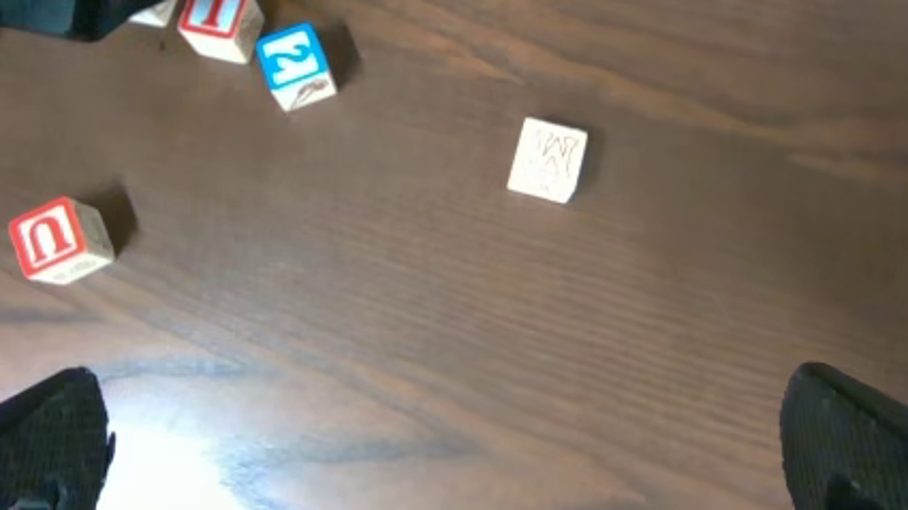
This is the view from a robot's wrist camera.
How far is it, along the gripper's heading, from the fingertips to the pale block seen at (548,167), in inches?
8.8 inches

Is the pale block seen at (548,167) rightward of where the gripper currently is? Return a boolean.
true

